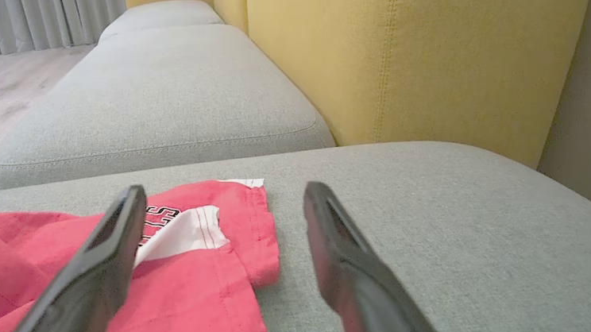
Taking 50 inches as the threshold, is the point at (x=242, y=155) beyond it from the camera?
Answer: no
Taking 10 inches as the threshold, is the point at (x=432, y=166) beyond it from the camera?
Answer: yes
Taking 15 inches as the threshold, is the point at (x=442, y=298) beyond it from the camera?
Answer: no
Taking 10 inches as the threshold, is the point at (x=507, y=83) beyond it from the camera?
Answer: yes
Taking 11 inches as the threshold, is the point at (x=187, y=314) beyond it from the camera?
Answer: no
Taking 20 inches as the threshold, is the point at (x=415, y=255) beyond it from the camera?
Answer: no
